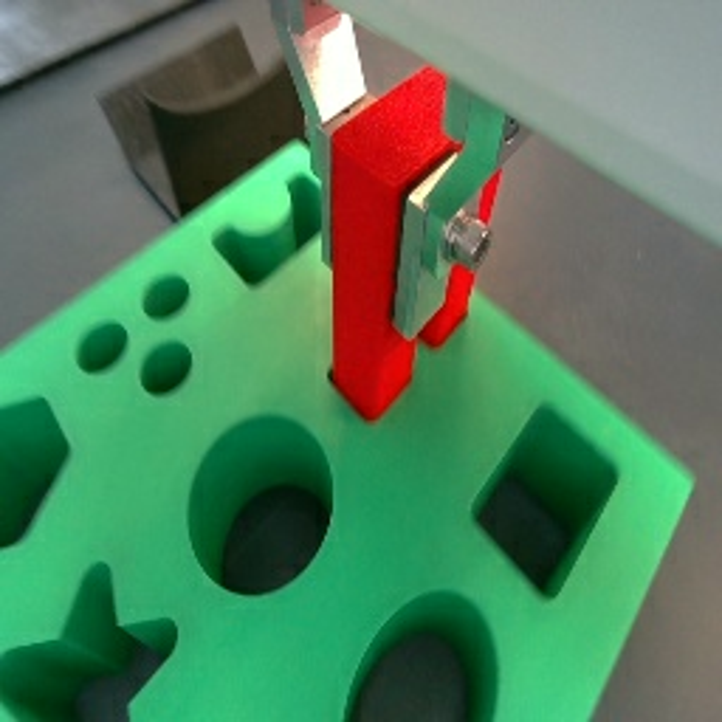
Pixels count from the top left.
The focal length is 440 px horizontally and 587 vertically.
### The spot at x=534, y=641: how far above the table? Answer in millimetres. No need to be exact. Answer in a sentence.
Its height is 50 mm.

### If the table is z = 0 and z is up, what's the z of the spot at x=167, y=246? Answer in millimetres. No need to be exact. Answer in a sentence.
Its height is 50 mm.

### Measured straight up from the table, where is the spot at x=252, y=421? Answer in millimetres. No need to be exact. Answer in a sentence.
It's 48 mm up.

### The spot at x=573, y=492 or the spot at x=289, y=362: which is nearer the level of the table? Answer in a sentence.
It's the spot at x=573, y=492.

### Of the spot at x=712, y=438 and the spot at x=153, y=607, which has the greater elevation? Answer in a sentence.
The spot at x=153, y=607 is higher.

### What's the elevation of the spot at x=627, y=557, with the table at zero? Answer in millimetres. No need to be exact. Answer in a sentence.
Its height is 49 mm.

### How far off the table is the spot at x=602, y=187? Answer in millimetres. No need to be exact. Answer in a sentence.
It's 0 mm up.

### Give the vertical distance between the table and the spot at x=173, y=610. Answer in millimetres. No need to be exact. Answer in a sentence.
It's 50 mm up.

